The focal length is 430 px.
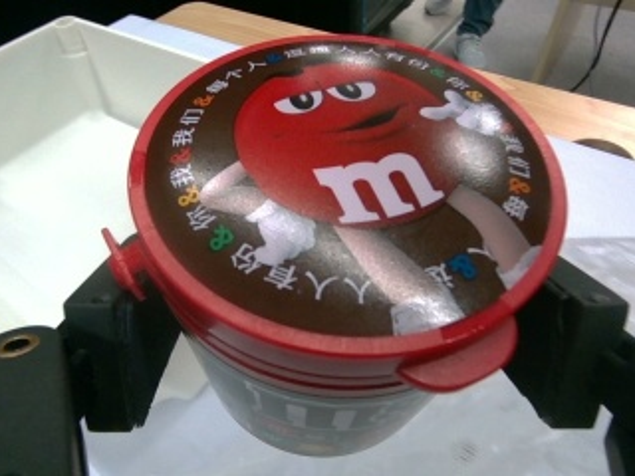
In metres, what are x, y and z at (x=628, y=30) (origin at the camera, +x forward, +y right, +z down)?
(1.727, 1.215, -0.814)

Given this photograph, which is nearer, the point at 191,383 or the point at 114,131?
the point at 191,383

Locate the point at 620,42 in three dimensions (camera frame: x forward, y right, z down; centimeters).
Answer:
(167.6, 115.0, -74.5)

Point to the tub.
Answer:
(346, 199)

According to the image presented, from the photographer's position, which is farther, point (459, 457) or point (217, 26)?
point (217, 26)

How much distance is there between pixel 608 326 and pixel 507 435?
16.1 centimetres

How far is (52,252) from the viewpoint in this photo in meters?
0.296

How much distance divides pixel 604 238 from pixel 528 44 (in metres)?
1.694

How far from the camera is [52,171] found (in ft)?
1.146

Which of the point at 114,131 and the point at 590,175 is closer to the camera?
the point at 590,175

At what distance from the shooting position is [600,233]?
0.920 feet

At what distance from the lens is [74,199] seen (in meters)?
0.329

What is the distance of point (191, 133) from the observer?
76mm

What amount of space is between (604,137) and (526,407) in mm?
265

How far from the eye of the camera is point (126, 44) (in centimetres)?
32.6

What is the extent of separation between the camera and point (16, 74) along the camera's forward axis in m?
0.331

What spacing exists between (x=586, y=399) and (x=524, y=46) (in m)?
1.908

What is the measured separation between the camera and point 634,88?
4.882 feet
